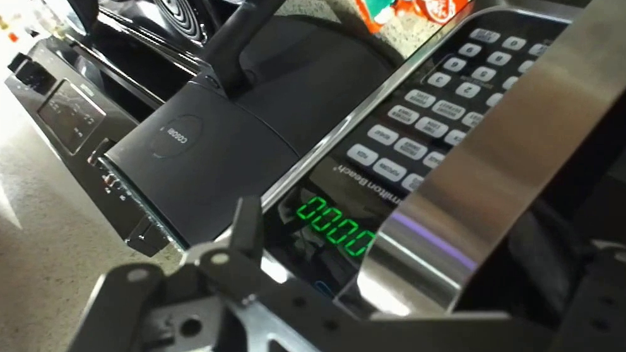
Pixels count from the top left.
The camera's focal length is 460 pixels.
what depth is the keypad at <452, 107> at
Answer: 26.6 cm
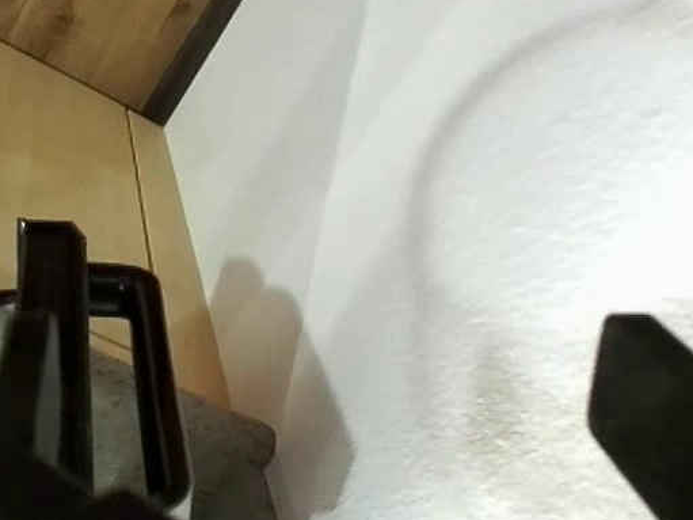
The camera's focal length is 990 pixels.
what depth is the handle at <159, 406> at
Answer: 43.8 cm
